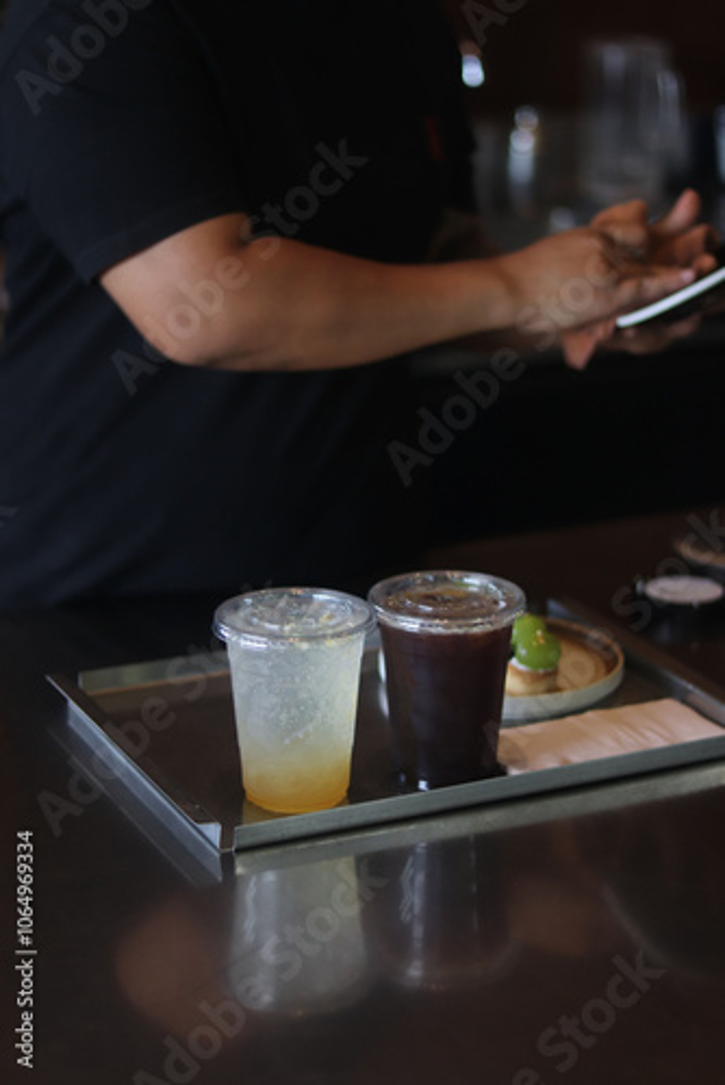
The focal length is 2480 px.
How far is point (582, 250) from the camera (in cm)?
188.2
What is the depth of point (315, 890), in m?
1.421
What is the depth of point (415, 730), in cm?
150.7
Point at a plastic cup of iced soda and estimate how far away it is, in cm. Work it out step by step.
Location: (296, 691)
Endpoints: (294, 589), (296, 812)
Apparent size = √((296 − 294)² + (812 − 589)²) = 223 px
Actual size ≈ 13.3 cm
Distance = focal length × actual size / apparent size = 2480 × 13.3 / 223 = 147.9 cm
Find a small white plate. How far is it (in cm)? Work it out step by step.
Location: (574, 675)
Endpoints: (504, 725), (613, 639)
Apparent size = √((613 − 504)² + (725 − 639)²) = 139 px
Actual size ≈ 9.3 cm
Distance = focal length × actual size / apparent size = 2480 × 9.3 / 139 = 165.9 cm
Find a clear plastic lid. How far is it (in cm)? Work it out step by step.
Location: (291, 617)
Endpoints: (213, 621), (374, 615)
Apparent size = √((374 − 213)² + (621 − 615)²) = 161 px
Actual size ≈ 9.7 cm
Distance = focal length × actual size / apparent size = 2480 × 9.7 / 161 = 149.4 cm
